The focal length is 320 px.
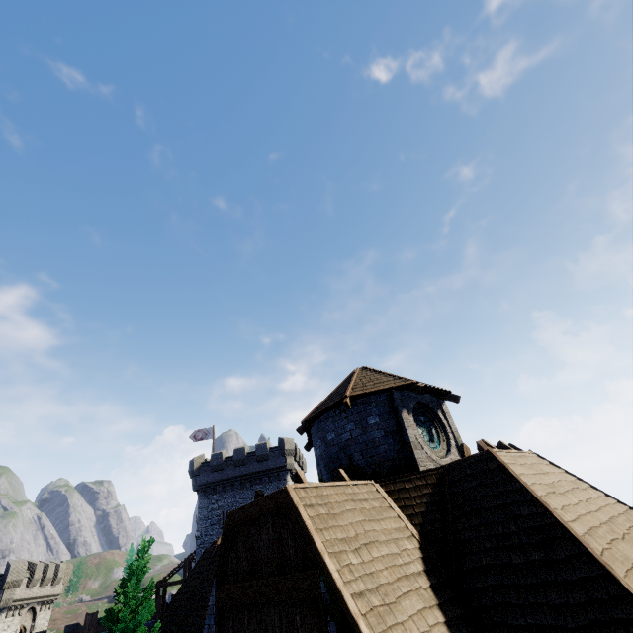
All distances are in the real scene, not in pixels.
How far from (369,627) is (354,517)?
228cm

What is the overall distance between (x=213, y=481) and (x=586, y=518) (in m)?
34.5

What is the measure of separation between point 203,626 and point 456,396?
10.6 m

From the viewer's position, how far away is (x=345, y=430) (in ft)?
35.8

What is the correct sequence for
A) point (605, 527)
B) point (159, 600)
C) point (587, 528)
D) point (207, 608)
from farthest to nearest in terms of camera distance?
point (159, 600) → point (207, 608) → point (605, 527) → point (587, 528)

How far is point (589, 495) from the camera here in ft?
27.9

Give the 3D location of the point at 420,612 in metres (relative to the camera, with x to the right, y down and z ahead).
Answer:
(1.93, 5.48, 5.85)

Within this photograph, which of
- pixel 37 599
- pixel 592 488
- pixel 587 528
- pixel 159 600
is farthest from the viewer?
pixel 37 599

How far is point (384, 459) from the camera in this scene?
9906 millimetres

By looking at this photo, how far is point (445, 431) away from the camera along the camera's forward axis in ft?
39.2

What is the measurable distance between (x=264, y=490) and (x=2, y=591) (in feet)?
82.2

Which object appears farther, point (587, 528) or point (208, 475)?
point (208, 475)

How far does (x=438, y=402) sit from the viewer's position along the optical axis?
12.7 meters

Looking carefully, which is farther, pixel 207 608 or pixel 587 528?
pixel 207 608

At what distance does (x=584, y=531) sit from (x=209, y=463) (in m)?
35.7

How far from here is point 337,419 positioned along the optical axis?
11281 mm

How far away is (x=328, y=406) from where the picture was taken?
449 inches

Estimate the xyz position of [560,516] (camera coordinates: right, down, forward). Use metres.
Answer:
(4.76, 3.91, 6.18)

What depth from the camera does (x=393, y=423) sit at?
10500 millimetres

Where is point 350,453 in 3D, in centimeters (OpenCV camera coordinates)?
(113, 453, 1046)

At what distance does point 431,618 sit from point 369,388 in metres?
6.34

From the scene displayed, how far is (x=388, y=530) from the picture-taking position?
7.52 m

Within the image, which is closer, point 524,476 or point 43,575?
point 524,476
